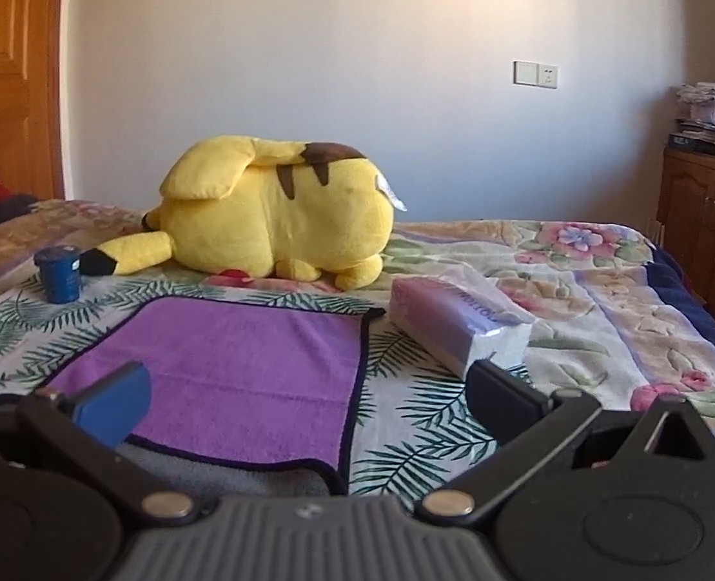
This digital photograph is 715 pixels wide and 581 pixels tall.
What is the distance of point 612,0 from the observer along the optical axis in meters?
1.334

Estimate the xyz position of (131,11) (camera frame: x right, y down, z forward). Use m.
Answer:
(-0.871, -1.089, 1.483)

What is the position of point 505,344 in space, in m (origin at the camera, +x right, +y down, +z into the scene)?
(0.148, 0.055, 0.463)

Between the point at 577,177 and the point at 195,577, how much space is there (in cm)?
181.6

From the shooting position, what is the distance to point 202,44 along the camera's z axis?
1528 millimetres

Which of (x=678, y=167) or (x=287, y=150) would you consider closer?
(x=287, y=150)

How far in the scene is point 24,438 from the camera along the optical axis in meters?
0.072

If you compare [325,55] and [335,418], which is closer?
[335,418]

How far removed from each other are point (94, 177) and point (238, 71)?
0.781 meters

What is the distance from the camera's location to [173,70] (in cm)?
157.0

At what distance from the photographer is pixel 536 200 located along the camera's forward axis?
164.5 cm

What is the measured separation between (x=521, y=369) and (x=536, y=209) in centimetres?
132.2

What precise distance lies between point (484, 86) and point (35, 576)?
5.654ft

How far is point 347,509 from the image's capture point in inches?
2.28

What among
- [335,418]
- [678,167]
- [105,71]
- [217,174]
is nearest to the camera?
[335,418]

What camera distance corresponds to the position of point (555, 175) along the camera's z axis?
1602 millimetres

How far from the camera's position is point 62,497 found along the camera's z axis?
51 mm

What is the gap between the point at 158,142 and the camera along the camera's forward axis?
5.515 ft

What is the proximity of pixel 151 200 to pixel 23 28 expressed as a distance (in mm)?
908

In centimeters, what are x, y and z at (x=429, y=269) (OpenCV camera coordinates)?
(12.0, -3.4, 79.3)

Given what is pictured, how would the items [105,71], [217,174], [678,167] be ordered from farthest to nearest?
[105,71] > [678,167] > [217,174]

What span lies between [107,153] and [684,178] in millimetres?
2238

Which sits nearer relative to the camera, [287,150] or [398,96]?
[287,150]
